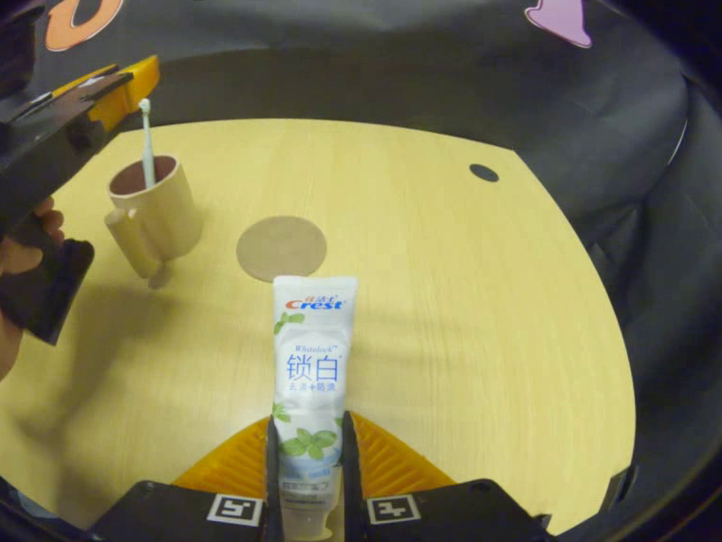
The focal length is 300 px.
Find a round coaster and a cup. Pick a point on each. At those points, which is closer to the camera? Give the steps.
Round coaster: pixel (283, 245), depth ≈ 30.3 cm
Cup: pixel (152, 221), depth ≈ 24.6 cm
Compare the depths: 24.6 < 30.3
Closer to the camera: cup
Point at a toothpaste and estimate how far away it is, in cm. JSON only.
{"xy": [312, 302], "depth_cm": 15.2}
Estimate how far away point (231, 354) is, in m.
0.235
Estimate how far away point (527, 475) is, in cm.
16.2
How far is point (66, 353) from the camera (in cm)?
22.1
